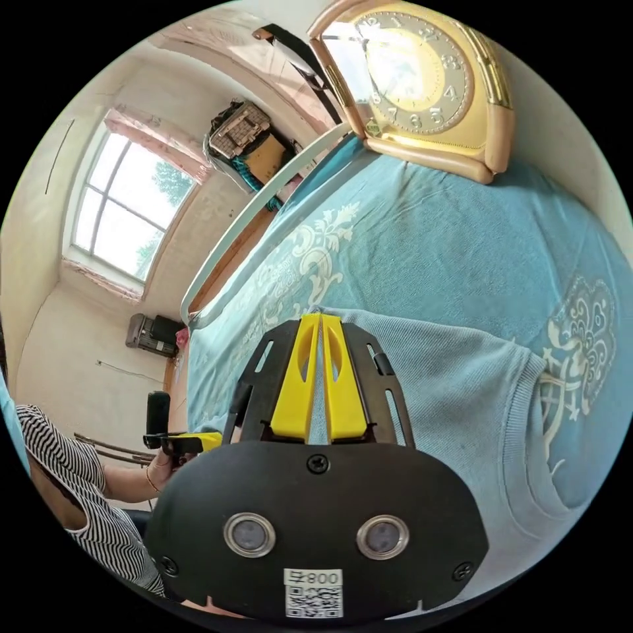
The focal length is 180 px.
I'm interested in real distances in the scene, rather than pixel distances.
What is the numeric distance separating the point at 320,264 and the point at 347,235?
6.8cm

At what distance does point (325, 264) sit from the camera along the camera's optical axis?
0.297 meters

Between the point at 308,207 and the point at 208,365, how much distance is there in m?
0.489

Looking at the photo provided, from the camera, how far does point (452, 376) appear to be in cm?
13.7

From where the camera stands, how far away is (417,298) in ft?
0.589

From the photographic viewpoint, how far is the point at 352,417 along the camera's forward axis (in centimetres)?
6.3

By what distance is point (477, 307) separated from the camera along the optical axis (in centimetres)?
13.7

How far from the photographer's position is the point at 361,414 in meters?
0.064

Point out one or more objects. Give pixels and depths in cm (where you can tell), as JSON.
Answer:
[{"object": "clock", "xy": [422, 79]}, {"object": "garment", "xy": [462, 409], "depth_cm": 12.1}, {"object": "window", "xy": [125, 205]}]

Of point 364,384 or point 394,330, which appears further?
point 394,330

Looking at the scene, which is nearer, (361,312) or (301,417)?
(301,417)

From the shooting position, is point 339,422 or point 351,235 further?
point 351,235

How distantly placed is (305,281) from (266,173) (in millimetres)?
1866

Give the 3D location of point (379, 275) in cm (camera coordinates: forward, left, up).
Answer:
(21.9, -7.5, 5.7)

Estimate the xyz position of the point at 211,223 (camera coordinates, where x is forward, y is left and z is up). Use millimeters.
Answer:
(2171, 1533, 1401)

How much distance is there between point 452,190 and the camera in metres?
0.186

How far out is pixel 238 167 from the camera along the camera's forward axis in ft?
4.347

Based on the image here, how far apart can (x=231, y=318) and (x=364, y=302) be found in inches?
13.94
